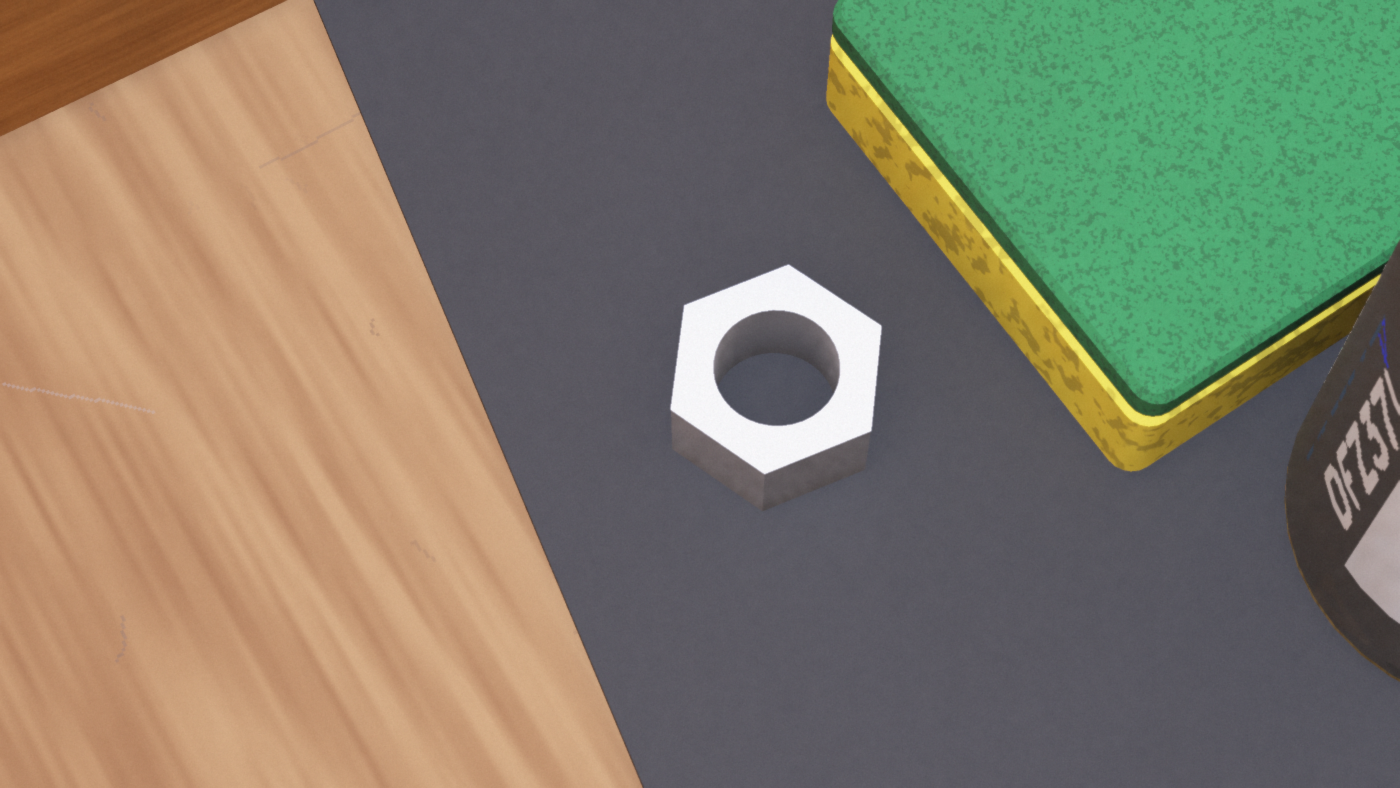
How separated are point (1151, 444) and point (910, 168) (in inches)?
1.94

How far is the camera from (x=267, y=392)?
1.170 feet

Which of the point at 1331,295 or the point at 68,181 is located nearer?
the point at 1331,295

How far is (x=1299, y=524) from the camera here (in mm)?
335

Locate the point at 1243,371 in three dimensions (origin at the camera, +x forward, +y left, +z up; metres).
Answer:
(0.336, -0.069, 0.003)

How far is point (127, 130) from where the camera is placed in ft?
1.22

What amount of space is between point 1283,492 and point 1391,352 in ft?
0.20

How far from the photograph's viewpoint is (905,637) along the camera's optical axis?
0.34 metres

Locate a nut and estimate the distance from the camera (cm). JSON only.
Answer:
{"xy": [788, 329], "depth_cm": 34.9}

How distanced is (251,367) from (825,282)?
79 mm

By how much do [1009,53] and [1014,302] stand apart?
0.107 feet

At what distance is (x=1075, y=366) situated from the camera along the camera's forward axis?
34.0 centimetres

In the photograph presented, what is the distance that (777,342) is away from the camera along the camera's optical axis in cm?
35.3

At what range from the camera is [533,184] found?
1.203 feet

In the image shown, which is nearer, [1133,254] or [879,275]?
[1133,254]

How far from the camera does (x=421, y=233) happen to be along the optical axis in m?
0.36

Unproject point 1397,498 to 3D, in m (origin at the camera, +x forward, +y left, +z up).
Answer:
(0.300, -0.079, -0.012)
